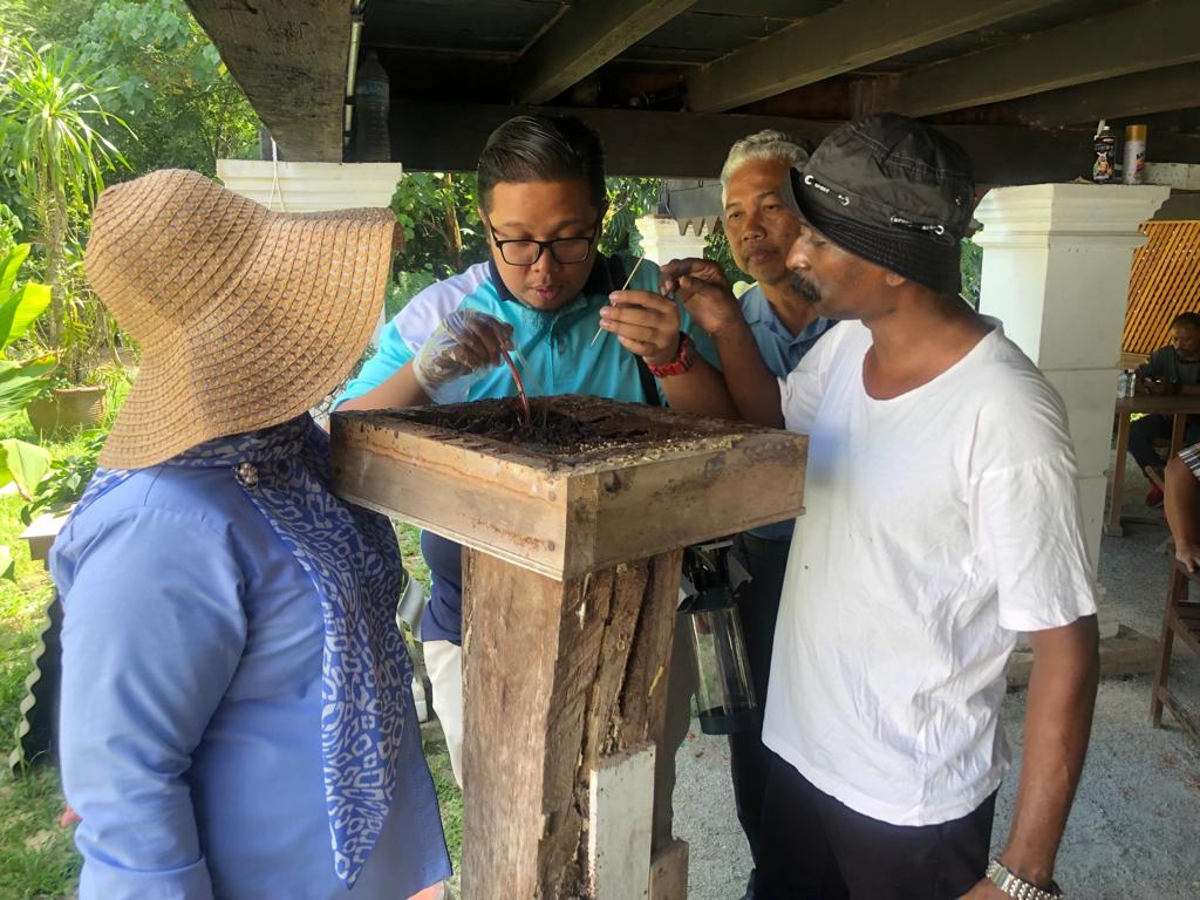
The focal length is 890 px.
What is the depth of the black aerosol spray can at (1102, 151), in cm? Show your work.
Edge pixels: (1105, 120), (1101, 183)
Physical size ≈ 28.2 cm
Size in pixels = √((1105 - 1101)² + (183 - 120)²) = 63 px
Distance = focal length × physical size / size in pixels = 890 × 28.2 / 63 = 398.4 cm
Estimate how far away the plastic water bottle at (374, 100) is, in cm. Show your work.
Edge pixels: (372, 51), (372, 162)
Physical size ≈ 37.0 cm
Size in pixels = 162 - 51 = 111 px
Distance = focal length × physical size / size in pixels = 890 × 37.0 / 111 = 296.7 cm
